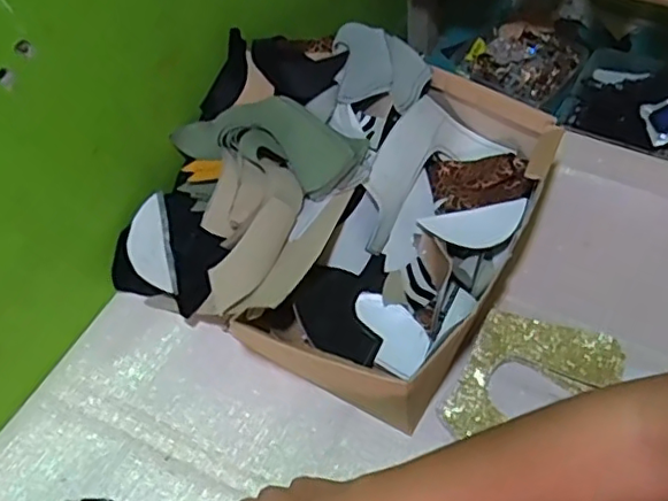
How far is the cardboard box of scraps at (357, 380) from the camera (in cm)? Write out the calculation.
Opposite edges: (498, 93), (316, 387)
Actual size ≈ 33.7 cm
Apparent size = √((498 − 316)² + (387 − 93)²) = 346 px
Focal length ≈ 670 px
Distance = focal length × actual size / apparent size = 670 × 33.7 / 346 = 65.3 cm
